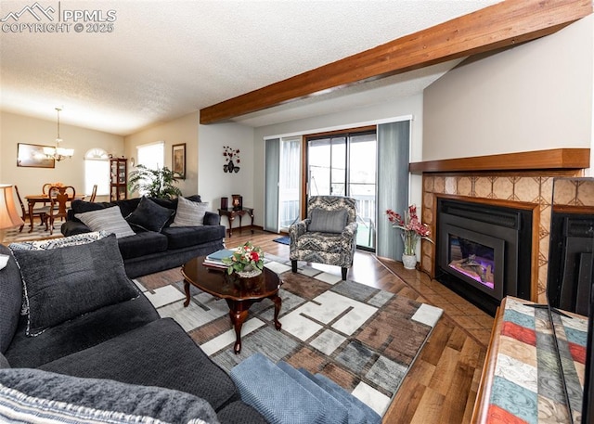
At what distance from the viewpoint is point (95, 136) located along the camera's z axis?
24.3 ft

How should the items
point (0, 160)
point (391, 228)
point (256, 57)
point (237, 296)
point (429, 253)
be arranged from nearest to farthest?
point (237, 296) < point (256, 57) < point (429, 253) < point (391, 228) < point (0, 160)

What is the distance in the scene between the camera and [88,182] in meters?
7.41

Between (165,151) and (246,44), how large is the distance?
4.36m

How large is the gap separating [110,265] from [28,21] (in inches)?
99.7

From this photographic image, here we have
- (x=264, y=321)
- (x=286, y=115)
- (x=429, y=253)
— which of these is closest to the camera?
(x=264, y=321)

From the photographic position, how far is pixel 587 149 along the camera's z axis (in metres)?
1.66

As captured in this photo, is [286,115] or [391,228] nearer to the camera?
[391,228]

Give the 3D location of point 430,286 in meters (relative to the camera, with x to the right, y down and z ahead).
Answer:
(1.55, 0.86, 3.03)

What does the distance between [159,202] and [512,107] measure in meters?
4.49

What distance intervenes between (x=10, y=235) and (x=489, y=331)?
7624 millimetres

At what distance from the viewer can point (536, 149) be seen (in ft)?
6.43

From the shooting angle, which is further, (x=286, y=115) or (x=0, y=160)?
(x=0, y=160)

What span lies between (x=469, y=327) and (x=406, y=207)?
1.97 meters

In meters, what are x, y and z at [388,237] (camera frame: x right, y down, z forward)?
(1.42, 0.39, 4.05)

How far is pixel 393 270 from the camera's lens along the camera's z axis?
356 cm

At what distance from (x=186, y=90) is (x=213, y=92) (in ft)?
1.33

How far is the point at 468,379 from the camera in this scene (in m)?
1.60

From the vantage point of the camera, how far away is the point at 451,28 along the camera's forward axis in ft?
6.83

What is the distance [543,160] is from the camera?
1819mm

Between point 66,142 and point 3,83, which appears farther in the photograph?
point 66,142

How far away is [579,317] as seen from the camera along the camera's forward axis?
94 cm

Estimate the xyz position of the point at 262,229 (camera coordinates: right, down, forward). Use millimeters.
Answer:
(-815, 413, 6102)
